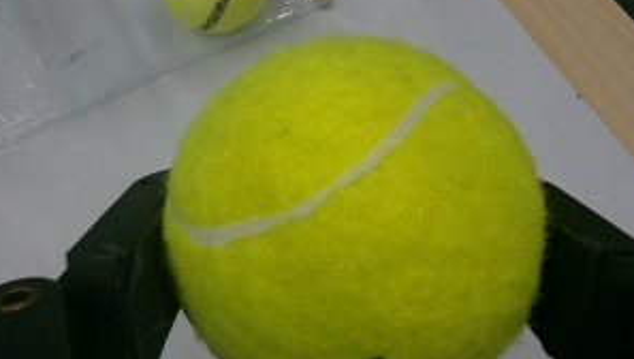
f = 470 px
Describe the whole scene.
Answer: A fuzzy yellow tennis ball fills the middle of the view, with dark gripper jaws on either side of it. Behind it is a pale, flat surface with some clear plastic and part of another yellow ball at the top. A strip of light wood-like material shows in the upper right corner.
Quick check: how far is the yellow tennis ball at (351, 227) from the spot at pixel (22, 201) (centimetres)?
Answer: About 24.6 cm
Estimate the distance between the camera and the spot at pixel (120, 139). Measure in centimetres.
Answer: About 26.0 cm
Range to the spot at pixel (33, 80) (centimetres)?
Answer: About 26.6 cm
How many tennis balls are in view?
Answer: Two, one only partly visible
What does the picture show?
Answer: A bright yellow tennis ball with a white curved seam sits between the dark jaws of a gripper.
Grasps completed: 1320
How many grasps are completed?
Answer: 1320 grasps
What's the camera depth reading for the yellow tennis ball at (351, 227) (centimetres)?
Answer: About 6.0 cm
